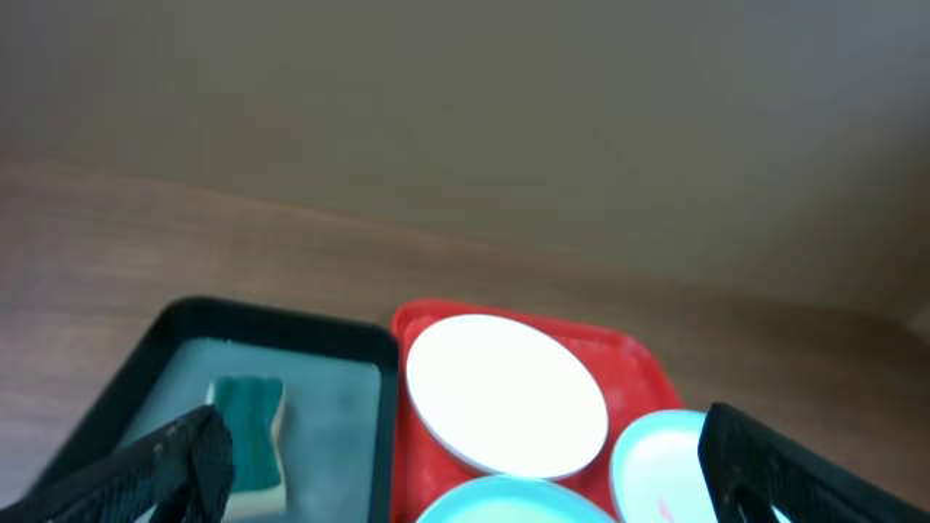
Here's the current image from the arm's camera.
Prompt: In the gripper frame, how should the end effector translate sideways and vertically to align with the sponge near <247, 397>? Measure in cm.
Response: To line the gripper up with the sponge near <247, 397> in its own frame, it should move 15.1 centimeters to the left and 15.4 centimeters down.

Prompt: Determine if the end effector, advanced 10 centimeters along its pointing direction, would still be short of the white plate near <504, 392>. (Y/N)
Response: Y

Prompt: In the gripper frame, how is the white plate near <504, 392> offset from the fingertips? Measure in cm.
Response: Move the gripper 3.6 centimeters to the right, 22.6 centimeters down and 26.7 centimeters forward.

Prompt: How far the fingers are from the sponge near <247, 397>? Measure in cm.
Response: It's 28.0 centimeters.

